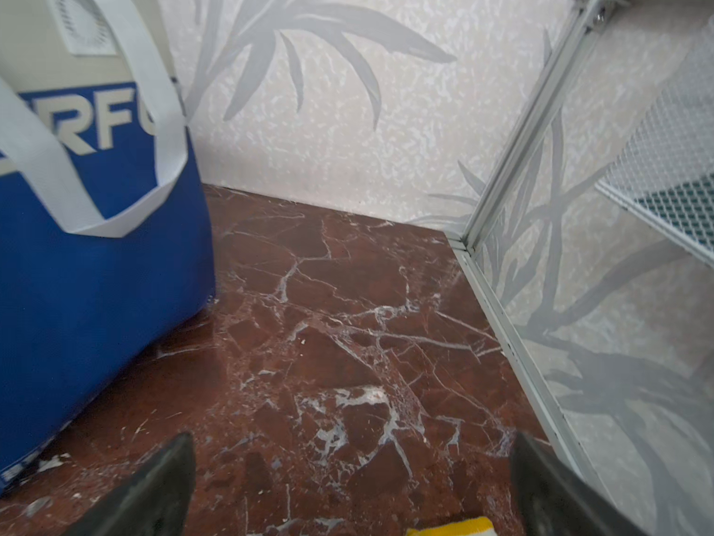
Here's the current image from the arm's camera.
Operator: Tell me how far into the scene the surface at (179,173) sits, measured from the camera. In cm, please.
Robot: 22.6
Operator: Compute the depth of the surface at (163,107) in camera coordinates. In cm, please.
Robot: 20.2
Operator: How far into the scene is the surface at (451,360), counting from the camera in cm?
Robot: 36.2
